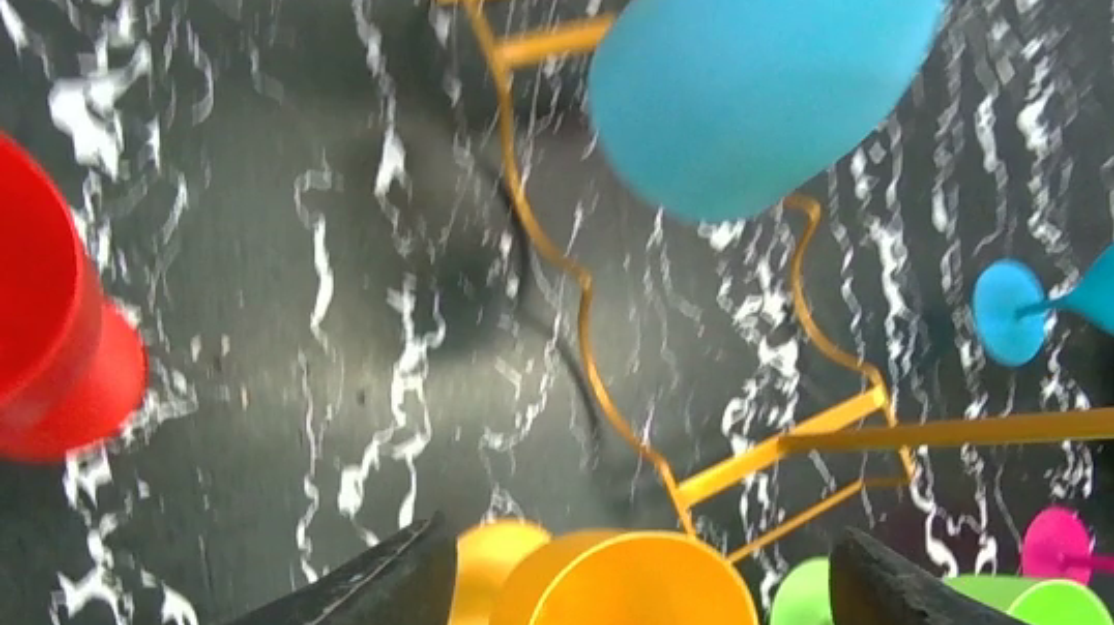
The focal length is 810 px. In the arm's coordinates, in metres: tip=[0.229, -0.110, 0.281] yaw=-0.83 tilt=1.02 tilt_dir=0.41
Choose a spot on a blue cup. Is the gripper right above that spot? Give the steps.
Blue cup: pixel (775, 38)
Going straight down, the gripper lands at: (382, 496)
Gap right in the picture ≈ 0.049 m
Gap up in the picture ≈ 0.119 m
Picture right, in the arm's axes = (cos(yaw), sin(yaw)) = (cos(-0.83), sin(-0.83)) = (0.675, -0.738)
Picture up, in the arm's axes = (-sin(yaw), cos(yaw)) = (0.738, 0.675)
Move = gap right · picture right + gap up · picture up = 0.049 · (0.675, -0.738) + 0.119 · (0.738, 0.675) = (0.121, 0.044) m
Target = tip + move = (0.229, -0.110) + (0.121, 0.044) = (0.350, -0.066) m
Distance to move = √(0.121² + 0.044²) = 0.129 m
Lined up (within 0.02 m)? 0.129 ≥ 0.02, so no
